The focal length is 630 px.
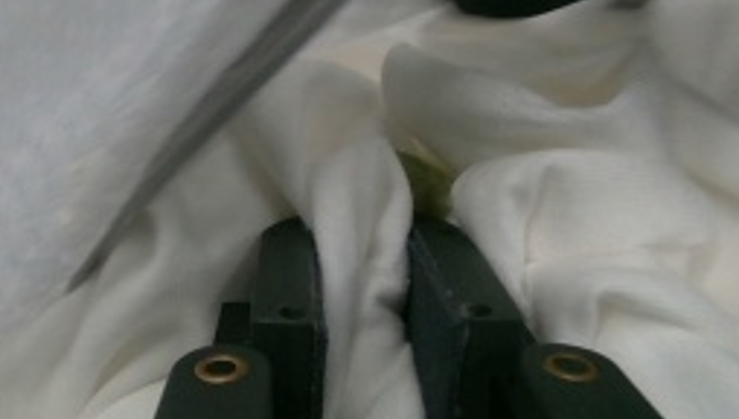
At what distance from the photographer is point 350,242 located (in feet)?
0.30

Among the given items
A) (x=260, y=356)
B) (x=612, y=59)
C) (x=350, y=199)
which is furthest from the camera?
(x=612, y=59)

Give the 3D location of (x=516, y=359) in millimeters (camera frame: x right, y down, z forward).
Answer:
(17, 17, 75)

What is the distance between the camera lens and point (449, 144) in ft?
0.36

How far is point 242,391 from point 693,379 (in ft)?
0.21

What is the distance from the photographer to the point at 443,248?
9.1 centimetres

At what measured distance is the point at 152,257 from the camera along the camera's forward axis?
9.6 centimetres

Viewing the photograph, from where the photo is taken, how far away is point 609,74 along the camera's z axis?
0.12m

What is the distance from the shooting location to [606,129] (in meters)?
0.11

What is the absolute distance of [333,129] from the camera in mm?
99

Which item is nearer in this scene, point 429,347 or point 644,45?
point 429,347

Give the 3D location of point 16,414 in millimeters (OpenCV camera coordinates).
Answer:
(-59, 34, 98)

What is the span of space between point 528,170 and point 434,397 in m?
0.04

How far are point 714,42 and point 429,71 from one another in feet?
0.19

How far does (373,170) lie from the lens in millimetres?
97

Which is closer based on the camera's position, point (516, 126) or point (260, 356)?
point (260, 356)

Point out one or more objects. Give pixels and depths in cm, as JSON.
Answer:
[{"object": "white garment", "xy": [373, 263], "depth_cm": 9.2}]

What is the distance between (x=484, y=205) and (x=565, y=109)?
2.3 centimetres
